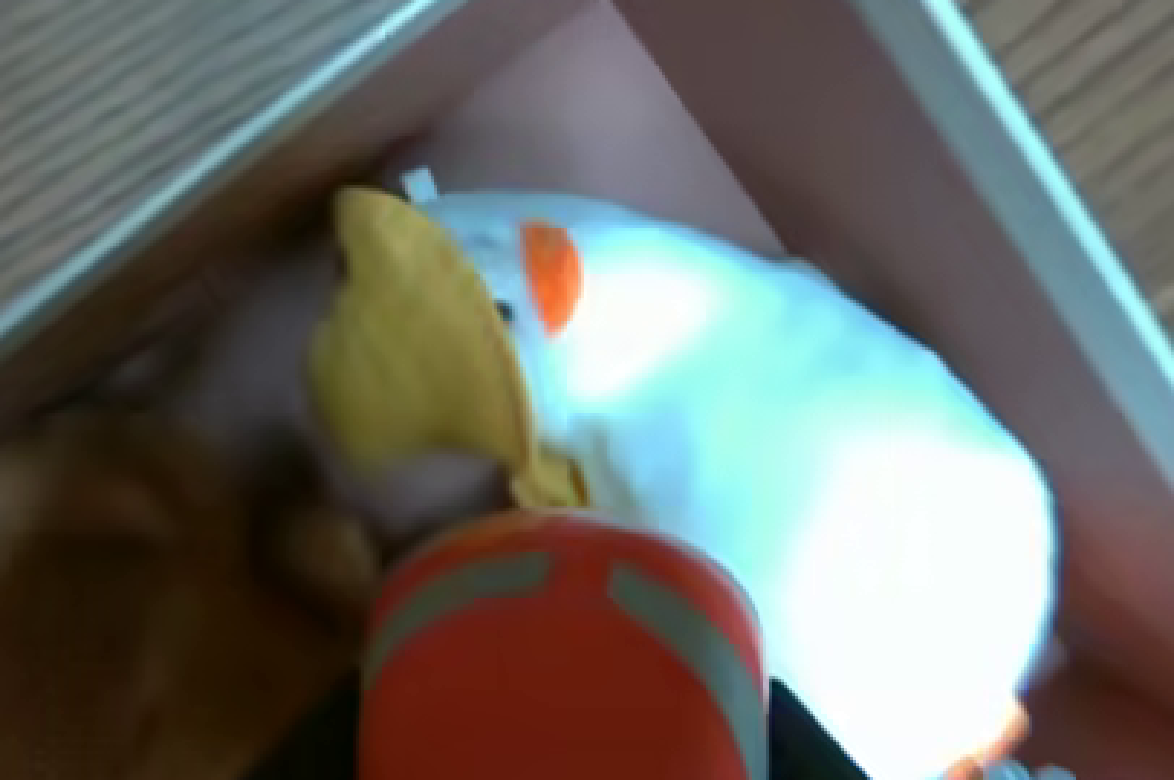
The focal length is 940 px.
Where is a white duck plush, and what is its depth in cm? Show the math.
Pixel: (776, 434)
Edge pixels: (520, 195), (1022, 681)
Size in the image = sqrt((1022 - 520)^2 + (681 - 195)^2) = 699 px
True size: about 11.5 cm
Distance = focal length * true size / size in the image = 940 * 11.5 / 699 = 15.5 cm
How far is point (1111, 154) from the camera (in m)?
0.216
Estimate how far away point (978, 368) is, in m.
0.153
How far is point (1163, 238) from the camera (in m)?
0.220
